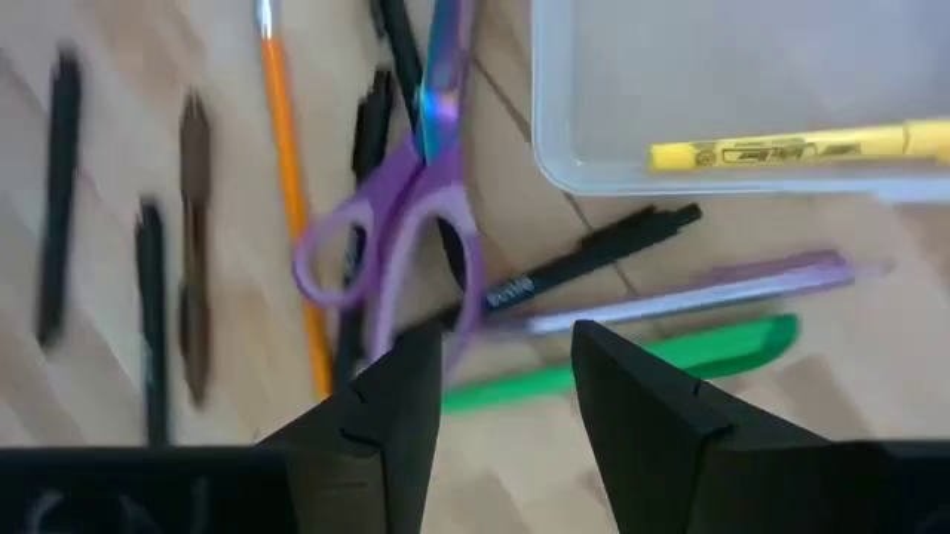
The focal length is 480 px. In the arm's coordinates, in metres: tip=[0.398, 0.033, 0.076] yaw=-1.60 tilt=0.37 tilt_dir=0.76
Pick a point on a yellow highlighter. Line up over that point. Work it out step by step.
Yellow highlighter: pixel (915, 140)
Where the gripper would land: (558, 292)
Error right in the image ≈ 0.116 m
Error up in the image ≈ 0.055 m
Image right, in the arm's axes = (cos(yaw), sin(yaw)) = (cos(-1.60), sin(-1.60)) = (-0.029, -1.000)
Image up, in the arm's axes = (-sin(yaw), cos(yaw)) = (1.000, -0.029)
Move = error right × image right + error up × image up = 0.116 × (-0.029, -1.000) + 0.055 × (1.000, -0.029) = (0.052, -0.118) m
New position = tip + move = (0.398, 0.033) + (0.052, -0.118) = (0.450, -0.085) m
Distance to move = √(0.052² + (-0.118)²) = 0.129 m
Already lined up (within 0.02 m)? 0.129 ≥ 0.02, so no
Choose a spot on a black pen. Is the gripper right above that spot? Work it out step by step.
Black pen: pixel (67, 76)
Where the gripper would land: (558, 292)
Error right in the image ≈ -0.224 m
Error up in the image ≈ 0.096 m
Image right, in the arm's axes = (cos(yaw), sin(yaw)) = (cos(-1.60), sin(-1.60)) = (-0.029, -1.000)
Image up, in the arm's axes = (-sin(yaw), cos(yaw)) = (1.000, -0.029)
Move = error right × image right + error up × image up = -0.224 × (-0.029, -1.000) + 0.096 × (1.000, -0.029) = (0.102, 0.221) m
New position = tip + move = (0.398, 0.033) + (0.102, 0.221) = (0.500, 0.254) m
Distance to move = √(0.102² + 0.221²) = 0.243 m
Lined up (within 0.02 m)? 0.243 ≥ 0.02, so no
